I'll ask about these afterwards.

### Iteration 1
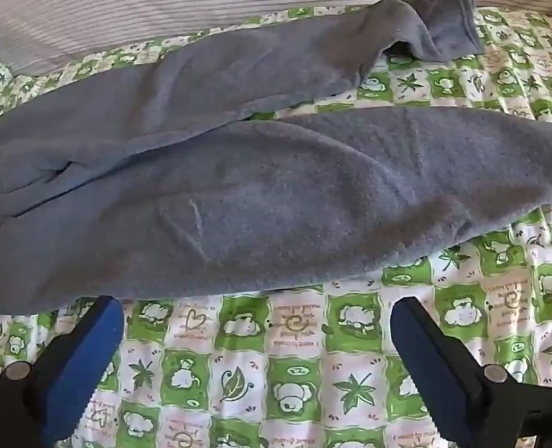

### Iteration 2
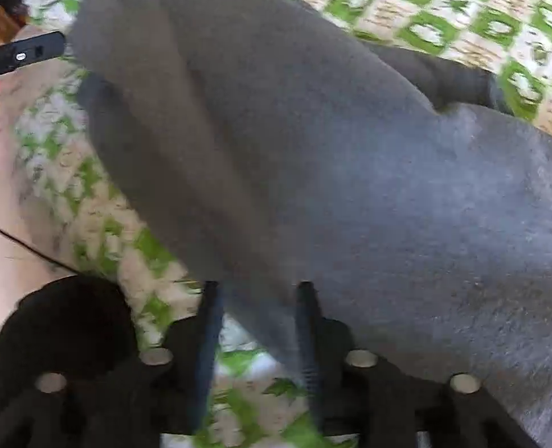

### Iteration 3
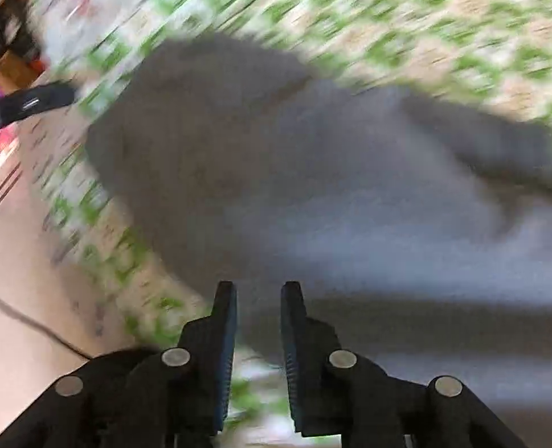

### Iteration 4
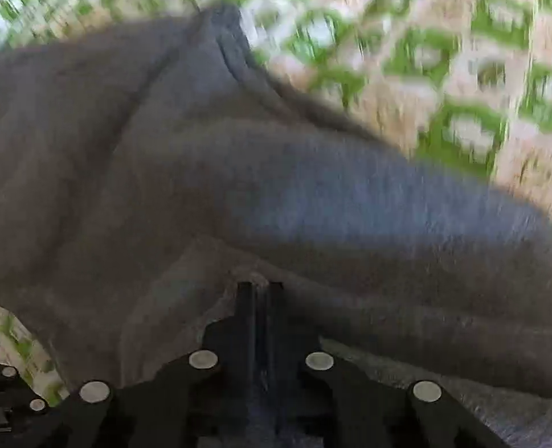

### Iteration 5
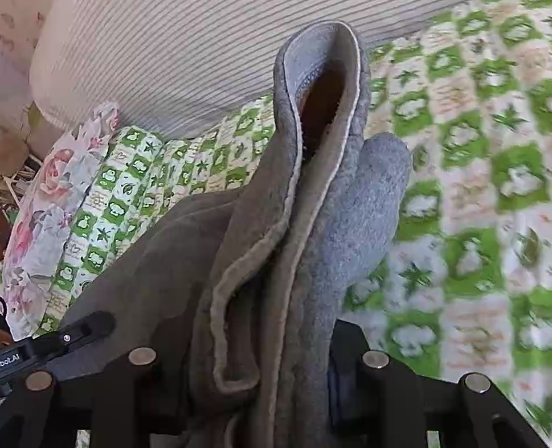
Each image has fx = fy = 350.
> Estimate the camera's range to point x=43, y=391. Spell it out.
six centimetres
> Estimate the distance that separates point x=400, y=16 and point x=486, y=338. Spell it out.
thirty-seven centimetres
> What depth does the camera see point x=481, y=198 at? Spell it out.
nineteen centimetres
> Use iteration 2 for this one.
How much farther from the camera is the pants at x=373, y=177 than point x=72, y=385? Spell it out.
eight centimetres
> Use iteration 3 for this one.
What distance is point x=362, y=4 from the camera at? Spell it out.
twenty-eight centimetres
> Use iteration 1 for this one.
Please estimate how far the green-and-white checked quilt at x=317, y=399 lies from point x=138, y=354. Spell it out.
fifteen centimetres
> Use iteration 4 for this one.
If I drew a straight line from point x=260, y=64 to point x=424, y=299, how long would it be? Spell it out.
sixteen centimetres
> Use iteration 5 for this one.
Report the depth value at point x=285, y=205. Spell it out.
nine centimetres
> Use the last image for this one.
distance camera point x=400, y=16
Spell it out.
thirty-six centimetres
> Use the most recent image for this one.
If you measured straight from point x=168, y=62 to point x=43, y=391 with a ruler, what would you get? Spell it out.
fifty-four centimetres
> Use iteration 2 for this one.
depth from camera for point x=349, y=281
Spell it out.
fourteen centimetres
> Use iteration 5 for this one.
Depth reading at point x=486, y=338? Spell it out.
fifteen centimetres
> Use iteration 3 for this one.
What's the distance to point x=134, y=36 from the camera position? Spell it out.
thirty-two centimetres
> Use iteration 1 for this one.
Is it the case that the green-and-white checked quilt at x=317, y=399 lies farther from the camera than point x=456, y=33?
no
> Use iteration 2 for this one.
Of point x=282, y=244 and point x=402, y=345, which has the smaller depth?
point x=402, y=345
